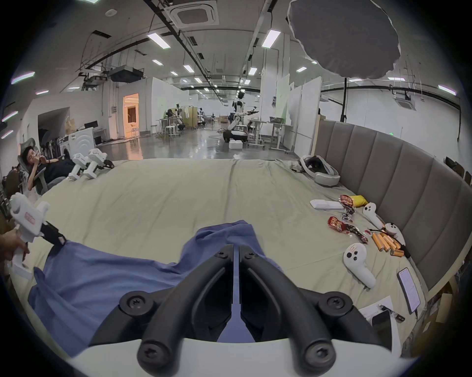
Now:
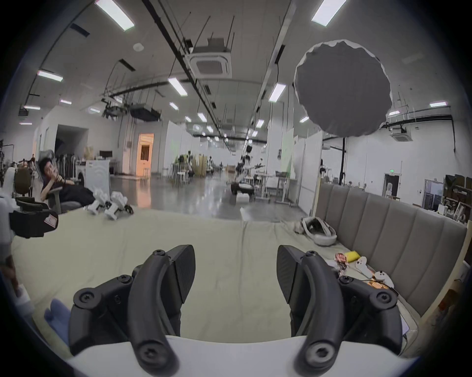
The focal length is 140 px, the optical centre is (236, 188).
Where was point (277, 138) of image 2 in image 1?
[271, 86]
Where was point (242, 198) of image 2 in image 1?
[235, 144]
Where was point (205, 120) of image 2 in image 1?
[192, 71]
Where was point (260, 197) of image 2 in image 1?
[254, 144]
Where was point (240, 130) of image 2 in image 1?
[232, 79]
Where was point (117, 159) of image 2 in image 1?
[103, 128]
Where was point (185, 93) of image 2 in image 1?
[168, 46]
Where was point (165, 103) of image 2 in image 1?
[147, 61]
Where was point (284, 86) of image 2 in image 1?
[278, 33]
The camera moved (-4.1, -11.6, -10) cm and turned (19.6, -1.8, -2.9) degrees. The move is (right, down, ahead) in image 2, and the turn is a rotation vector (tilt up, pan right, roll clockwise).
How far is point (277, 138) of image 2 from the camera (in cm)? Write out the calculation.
Match in image 1: (271, 86)
Lens distortion: too large to triangulate
Depth ≈ 576.0 cm
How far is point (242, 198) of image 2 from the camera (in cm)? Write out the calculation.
Match in image 1: (235, 144)
Lens distortion: small
Without the rotation = (235, 144) rotated by (-19.6, 1.8, 2.9) degrees = (240, 193)
Parallax in y = 193 - 198 = -5 px, too small to triangulate
Depth ≈ 353.9 cm
